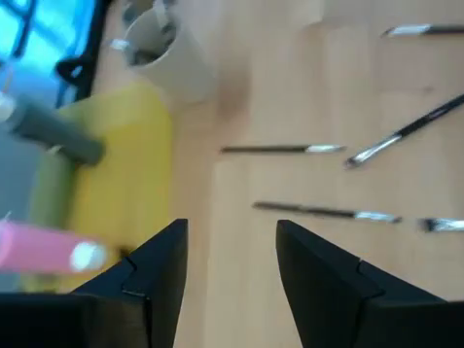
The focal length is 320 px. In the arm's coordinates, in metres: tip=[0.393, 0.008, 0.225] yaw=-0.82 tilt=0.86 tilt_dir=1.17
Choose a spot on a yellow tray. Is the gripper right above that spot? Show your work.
Yellow tray: at (117, 166)
Spot straight below the gripper: (317, 284)
Offset right in the image ≈ -0.257 m
Offset up in the image ≈ 0.177 m
Image right, in the arm's axes = (cos(yaw), sin(yaw)) = (cos(-0.82), sin(-0.82)) = (0.682, -0.731)
Image up, in the arm's axes = (-sin(yaw), cos(yaw)) = (0.731, 0.682)
Move = offset right × image right + offset up × image up = -0.257 × (0.682, -0.731) + 0.177 × (0.731, 0.682) = (-0.046, 0.309) m
Goal = tip + move = (0.393, 0.008) + (-0.046, 0.309) = (0.347, 0.317) m
Distance to move = √((-0.046)² + 0.309²) = 0.312 m
Lined up (within 0.02 m)? 0.312 ≥ 0.02, so no
